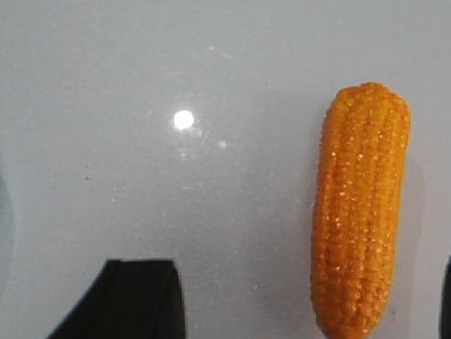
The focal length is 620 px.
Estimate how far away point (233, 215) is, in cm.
33.6
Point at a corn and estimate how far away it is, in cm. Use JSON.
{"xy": [368, 122], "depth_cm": 31.2}
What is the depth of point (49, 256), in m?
0.327
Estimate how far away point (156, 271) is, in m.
0.108
